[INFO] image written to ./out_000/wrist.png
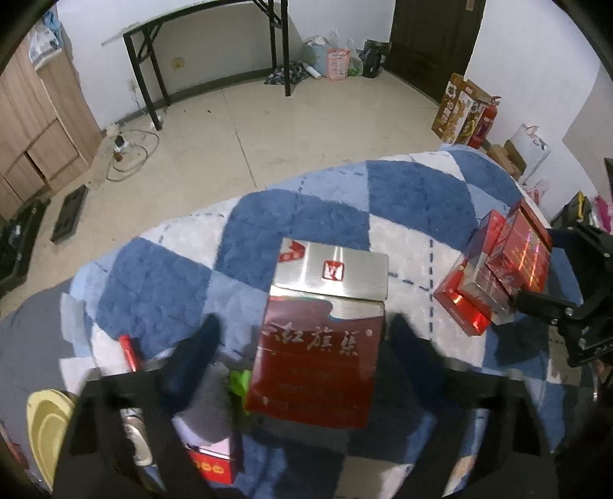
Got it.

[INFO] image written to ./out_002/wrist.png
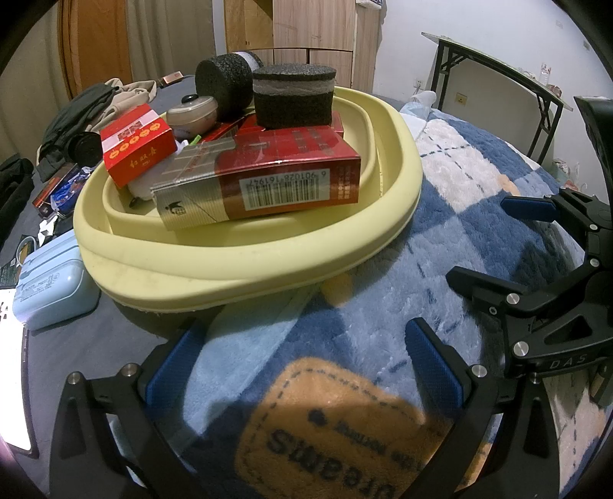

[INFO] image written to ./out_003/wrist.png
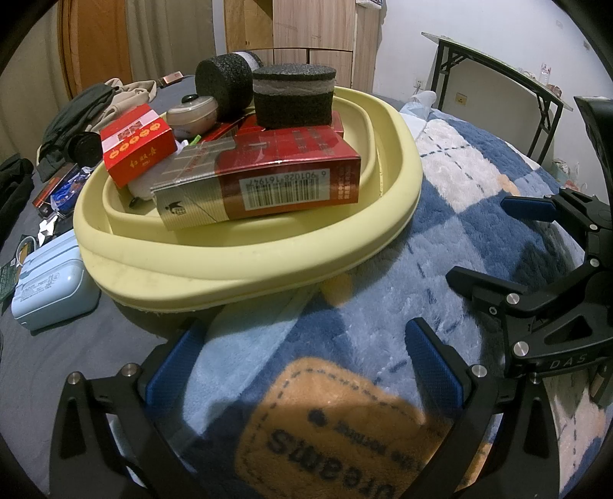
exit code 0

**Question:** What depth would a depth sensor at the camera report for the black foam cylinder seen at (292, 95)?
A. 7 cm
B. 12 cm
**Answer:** B. 12 cm

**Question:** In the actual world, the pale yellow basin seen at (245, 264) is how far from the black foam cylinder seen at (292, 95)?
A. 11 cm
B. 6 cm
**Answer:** A. 11 cm

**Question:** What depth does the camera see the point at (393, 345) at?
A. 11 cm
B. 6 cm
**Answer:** A. 11 cm

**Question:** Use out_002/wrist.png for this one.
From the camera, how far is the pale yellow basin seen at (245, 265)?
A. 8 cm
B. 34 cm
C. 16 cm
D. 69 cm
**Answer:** A. 8 cm

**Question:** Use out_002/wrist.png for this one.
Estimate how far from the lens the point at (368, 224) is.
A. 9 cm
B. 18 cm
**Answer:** A. 9 cm

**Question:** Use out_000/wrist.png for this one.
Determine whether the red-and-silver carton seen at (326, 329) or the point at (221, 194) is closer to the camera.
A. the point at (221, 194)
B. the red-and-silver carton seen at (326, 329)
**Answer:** B. the red-and-silver carton seen at (326, 329)

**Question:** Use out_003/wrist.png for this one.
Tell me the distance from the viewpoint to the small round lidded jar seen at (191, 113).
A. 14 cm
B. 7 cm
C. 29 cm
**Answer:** A. 14 cm

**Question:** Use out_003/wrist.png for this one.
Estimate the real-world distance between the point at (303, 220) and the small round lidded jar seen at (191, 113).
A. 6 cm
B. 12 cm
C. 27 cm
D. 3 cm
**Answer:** B. 12 cm

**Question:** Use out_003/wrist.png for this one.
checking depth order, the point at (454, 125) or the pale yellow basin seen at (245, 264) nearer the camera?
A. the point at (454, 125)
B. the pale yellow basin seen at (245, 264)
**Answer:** B. the pale yellow basin seen at (245, 264)

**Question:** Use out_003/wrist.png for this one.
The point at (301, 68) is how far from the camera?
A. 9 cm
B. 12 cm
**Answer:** B. 12 cm

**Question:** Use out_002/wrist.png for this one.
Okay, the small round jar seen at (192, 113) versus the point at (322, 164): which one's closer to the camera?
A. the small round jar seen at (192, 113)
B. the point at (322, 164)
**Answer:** B. the point at (322, 164)

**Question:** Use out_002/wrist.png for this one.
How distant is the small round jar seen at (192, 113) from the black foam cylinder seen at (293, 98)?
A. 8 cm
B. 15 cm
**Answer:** A. 8 cm

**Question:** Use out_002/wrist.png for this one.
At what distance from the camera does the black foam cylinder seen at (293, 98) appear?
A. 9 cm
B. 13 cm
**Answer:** B. 13 cm

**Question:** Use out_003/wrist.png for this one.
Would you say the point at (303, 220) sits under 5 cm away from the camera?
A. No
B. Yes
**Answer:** A. No

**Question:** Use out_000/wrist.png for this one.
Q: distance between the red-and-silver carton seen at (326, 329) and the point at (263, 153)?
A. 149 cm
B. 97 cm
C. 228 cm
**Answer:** B. 97 cm

